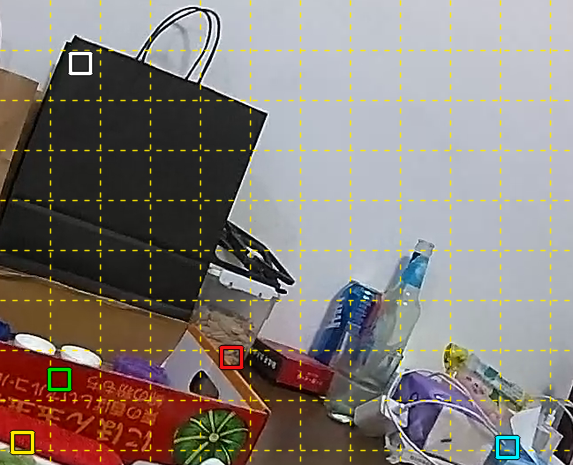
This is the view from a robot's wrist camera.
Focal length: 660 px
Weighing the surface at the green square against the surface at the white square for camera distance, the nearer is the surface at the green square.
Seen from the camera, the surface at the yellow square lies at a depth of 0.366 meters.
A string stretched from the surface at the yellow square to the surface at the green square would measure 0.065 meters.
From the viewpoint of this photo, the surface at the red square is 0.856 meters away.
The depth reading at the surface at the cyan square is 0.823 meters.
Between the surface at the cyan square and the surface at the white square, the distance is 0.726 meters.
